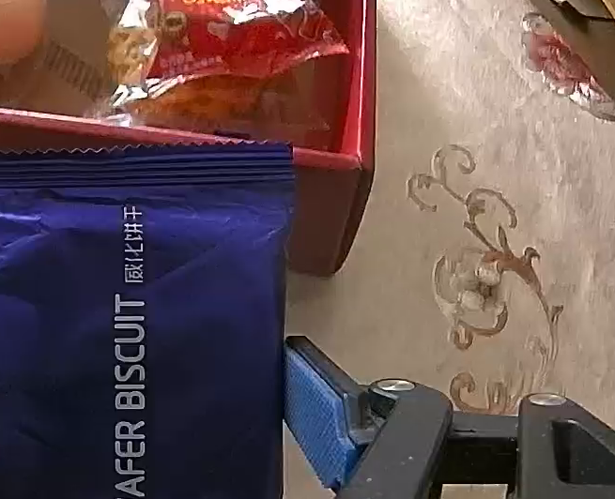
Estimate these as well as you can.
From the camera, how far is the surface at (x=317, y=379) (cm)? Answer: 11.6 centimetres
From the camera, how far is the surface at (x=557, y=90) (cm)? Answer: 33.0 centimetres
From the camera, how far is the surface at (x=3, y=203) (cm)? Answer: 12.5 centimetres
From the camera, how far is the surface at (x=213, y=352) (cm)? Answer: 12.7 centimetres
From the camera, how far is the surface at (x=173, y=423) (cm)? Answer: 12.3 centimetres
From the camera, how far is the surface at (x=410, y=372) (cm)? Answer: 25.3 centimetres
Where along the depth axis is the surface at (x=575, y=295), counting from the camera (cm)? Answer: 27.5 centimetres
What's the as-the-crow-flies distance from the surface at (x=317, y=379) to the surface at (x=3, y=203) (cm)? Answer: 6.7 centimetres
